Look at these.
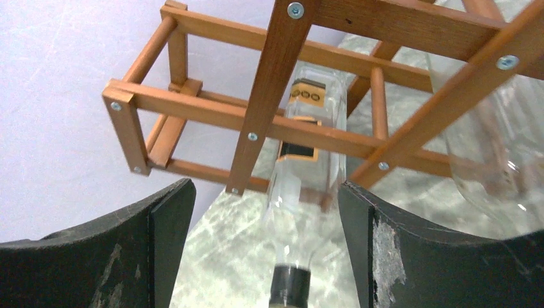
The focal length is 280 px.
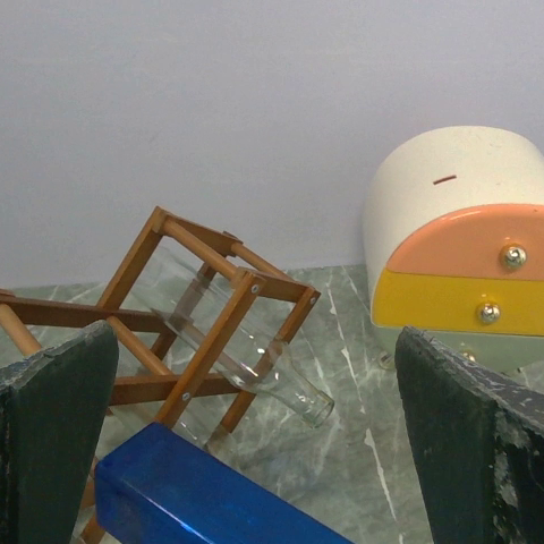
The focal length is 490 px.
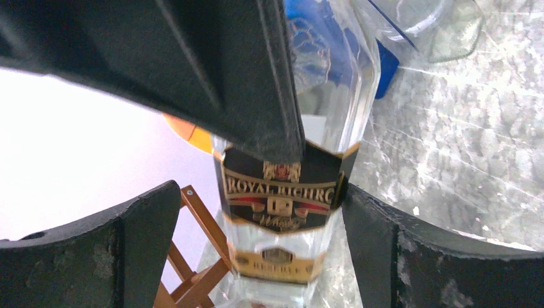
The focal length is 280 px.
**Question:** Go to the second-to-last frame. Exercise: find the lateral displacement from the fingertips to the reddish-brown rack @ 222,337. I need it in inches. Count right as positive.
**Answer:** -1.5

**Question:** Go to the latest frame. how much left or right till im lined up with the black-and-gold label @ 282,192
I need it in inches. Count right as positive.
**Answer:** 0.5

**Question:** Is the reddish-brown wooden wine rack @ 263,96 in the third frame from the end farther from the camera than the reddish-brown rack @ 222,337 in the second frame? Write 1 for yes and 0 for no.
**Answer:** 0

